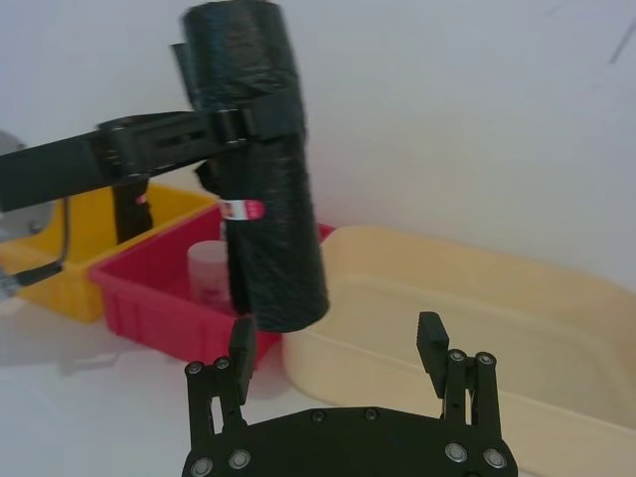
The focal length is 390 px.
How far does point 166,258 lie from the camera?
463 mm

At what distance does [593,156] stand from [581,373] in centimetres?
24.3

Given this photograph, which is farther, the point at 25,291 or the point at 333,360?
the point at 25,291

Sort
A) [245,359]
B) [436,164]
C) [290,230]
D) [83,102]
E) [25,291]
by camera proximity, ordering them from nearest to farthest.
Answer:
[245,359], [290,230], [25,291], [436,164], [83,102]

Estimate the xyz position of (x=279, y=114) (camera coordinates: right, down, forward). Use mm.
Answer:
(-17, -54, 171)

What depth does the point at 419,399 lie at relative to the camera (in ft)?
0.97

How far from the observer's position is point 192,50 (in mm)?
168

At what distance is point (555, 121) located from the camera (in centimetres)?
44.5

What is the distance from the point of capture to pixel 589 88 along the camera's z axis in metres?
0.42

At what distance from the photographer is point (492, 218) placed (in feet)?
1.67

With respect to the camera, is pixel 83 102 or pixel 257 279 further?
pixel 83 102

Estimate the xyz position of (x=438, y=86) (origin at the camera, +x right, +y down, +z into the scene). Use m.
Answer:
(0.146, -0.183, 0.473)

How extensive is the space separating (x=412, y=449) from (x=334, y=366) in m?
0.21

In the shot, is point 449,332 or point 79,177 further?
point 449,332

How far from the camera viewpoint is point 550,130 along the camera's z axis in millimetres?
450

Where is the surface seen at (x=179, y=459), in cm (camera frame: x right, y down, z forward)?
(-10.1, 16.2, 28.3)

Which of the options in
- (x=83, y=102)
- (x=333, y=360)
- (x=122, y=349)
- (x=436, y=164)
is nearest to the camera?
(x=333, y=360)

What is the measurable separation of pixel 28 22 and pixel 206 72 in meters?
0.73

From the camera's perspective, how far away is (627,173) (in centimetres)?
44.1

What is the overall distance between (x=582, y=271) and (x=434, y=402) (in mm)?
330

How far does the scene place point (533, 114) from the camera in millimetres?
450

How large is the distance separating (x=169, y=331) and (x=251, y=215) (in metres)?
0.23

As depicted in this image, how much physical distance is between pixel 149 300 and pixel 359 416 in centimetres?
27.9
